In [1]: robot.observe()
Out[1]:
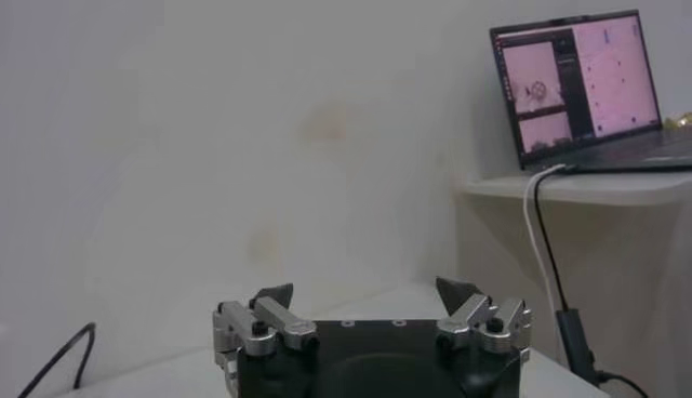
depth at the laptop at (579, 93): 668 millimetres
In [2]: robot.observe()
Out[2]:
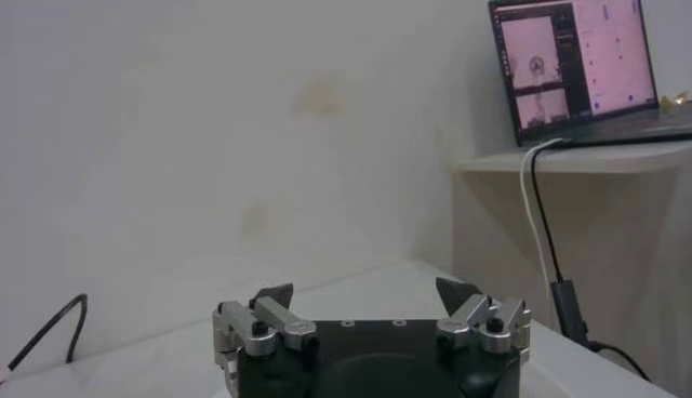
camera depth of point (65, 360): 543 millimetres
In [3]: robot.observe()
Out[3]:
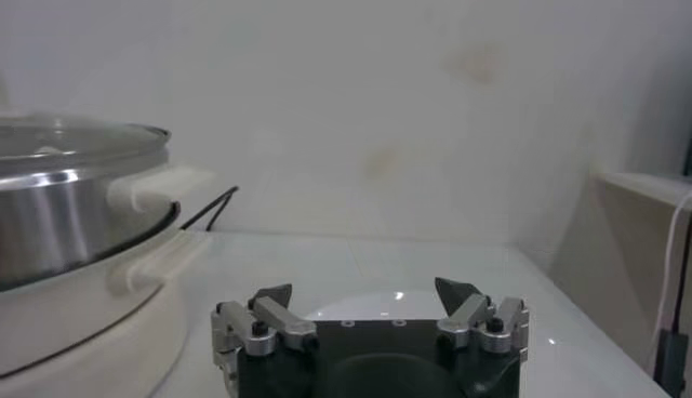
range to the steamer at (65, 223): 219 millimetres
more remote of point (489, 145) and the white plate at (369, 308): point (489, 145)
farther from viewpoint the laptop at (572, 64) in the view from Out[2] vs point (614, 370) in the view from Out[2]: the laptop at (572, 64) in the view from Out[2]
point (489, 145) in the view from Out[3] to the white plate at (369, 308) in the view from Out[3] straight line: 390 millimetres
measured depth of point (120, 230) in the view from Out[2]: 552 millimetres
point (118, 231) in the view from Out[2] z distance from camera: 551 millimetres
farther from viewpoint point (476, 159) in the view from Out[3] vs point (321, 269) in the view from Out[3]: point (476, 159) in the view from Out[3]
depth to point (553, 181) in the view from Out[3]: 667 millimetres
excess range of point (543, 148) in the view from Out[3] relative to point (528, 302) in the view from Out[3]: 161 millimetres
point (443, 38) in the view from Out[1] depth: 701 millimetres
